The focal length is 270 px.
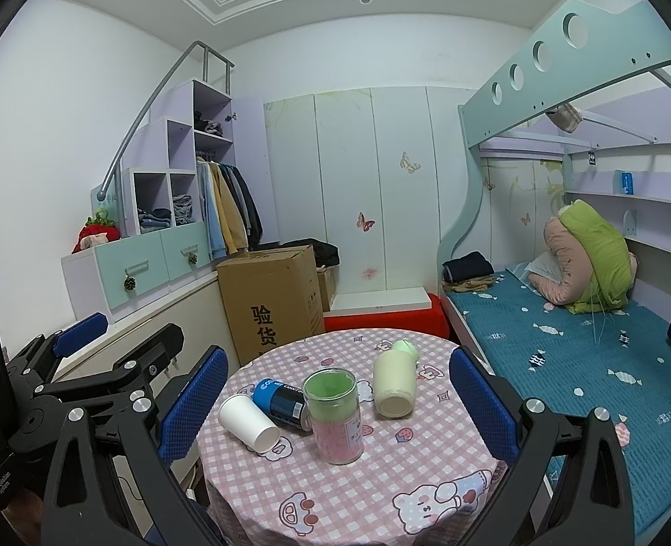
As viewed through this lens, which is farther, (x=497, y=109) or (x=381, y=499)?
(x=497, y=109)

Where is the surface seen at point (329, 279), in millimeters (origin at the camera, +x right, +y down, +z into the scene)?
(-39, 43, 1795)

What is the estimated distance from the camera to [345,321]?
162.6 centimetres

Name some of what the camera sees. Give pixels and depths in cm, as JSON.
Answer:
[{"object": "table", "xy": [338, 493], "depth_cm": 27.0}]

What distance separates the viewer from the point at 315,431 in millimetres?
314

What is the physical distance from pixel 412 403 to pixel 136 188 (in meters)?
1.468

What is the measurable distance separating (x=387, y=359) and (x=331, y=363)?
180mm

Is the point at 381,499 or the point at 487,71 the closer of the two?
the point at 381,499

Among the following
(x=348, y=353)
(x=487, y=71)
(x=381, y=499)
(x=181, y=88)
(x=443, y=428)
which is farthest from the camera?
(x=487, y=71)

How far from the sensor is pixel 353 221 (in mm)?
1866

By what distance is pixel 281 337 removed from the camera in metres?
1.346

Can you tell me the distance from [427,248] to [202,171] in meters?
1.536

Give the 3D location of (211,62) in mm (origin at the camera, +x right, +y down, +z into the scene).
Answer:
(-1043, -1759, 1619)

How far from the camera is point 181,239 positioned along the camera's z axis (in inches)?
46.86

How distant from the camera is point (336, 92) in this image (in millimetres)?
1641

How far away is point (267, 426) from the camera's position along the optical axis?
13.71 inches

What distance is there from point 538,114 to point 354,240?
1414 millimetres

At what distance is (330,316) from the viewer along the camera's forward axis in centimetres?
165.0
